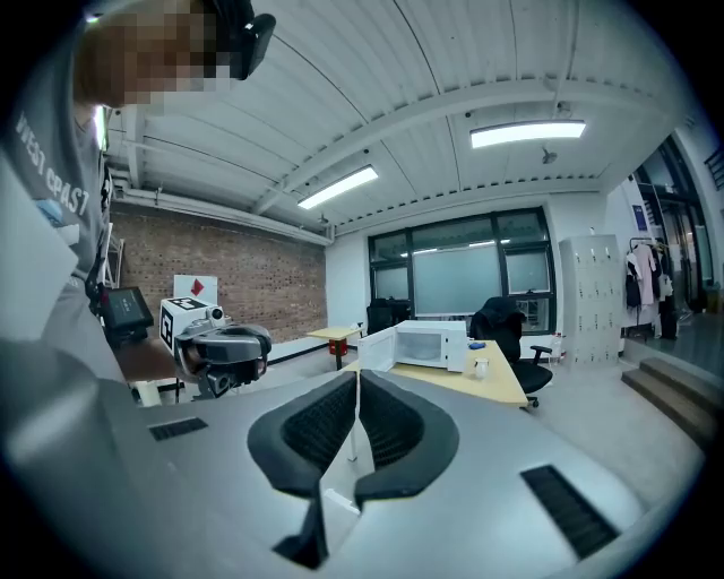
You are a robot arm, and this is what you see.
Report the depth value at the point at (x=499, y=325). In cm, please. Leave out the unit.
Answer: 141
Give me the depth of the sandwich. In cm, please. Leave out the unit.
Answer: Sandwich not visible
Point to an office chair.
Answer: (x=510, y=334)
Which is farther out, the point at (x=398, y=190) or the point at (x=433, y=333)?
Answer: point at (x=398, y=190)
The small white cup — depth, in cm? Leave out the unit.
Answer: 74
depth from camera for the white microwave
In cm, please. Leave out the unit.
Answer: 108
